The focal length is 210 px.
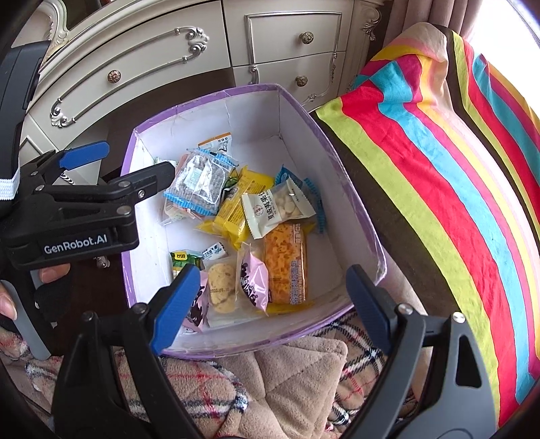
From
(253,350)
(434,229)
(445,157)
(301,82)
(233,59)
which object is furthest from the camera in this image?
(301,82)

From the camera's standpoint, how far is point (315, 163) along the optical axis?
261 mm

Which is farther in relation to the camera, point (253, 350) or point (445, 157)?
point (445, 157)

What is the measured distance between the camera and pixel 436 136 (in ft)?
0.81

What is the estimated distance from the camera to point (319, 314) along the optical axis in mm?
170

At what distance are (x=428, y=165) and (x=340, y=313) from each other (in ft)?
0.76

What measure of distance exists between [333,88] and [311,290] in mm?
490

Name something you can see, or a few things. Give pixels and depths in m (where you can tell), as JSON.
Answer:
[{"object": "pink chocolate packet", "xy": [252, 280], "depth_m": 0.214}, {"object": "small green packet", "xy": [181, 260]}, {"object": "long orange cracker bar", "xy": [285, 263], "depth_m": 0.235}, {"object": "white rice-cracker packet", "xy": [277, 205], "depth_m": 0.256}, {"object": "striped blanket", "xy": [438, 189], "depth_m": 0.205}, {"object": "purple-rimmed cardboard box", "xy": [340, 175], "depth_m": 0.208}]

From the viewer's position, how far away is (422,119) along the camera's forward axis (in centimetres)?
26.1

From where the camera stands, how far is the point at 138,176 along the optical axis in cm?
10.2

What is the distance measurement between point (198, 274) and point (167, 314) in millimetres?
37

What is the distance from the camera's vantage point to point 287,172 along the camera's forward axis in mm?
299

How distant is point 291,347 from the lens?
0.17 metres

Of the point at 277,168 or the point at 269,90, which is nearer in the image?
the point at 269,90

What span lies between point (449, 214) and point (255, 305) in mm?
261

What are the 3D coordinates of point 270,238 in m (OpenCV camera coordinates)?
(-0.001, 0.034, 0.249)

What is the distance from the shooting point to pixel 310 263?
26.9 cm

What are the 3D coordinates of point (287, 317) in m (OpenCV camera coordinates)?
(0.018, 0.120, 0.211)
